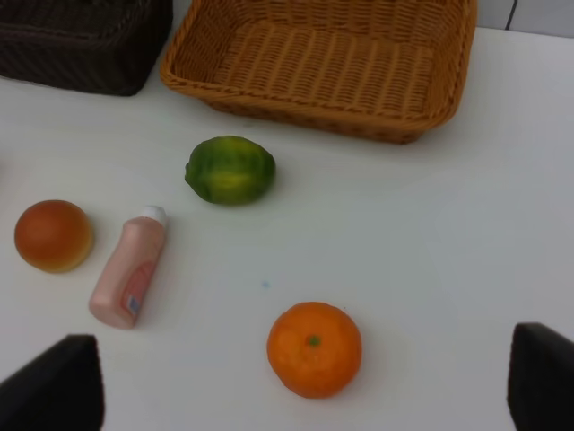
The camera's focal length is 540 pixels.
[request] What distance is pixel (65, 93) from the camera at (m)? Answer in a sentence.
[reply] It's about 0.615 meters away.
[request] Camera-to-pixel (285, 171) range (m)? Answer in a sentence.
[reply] I'd estimate 0.537 meters.
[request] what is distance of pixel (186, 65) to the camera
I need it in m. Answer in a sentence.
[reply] I'd estimate 0.552 meters.
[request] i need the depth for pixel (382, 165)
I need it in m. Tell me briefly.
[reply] Approximately 0.531 meters.
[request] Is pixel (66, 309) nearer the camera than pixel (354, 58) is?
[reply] yes
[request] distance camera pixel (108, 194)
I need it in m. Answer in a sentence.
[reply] The camera is 0.539 meters from pixel (108, 194).
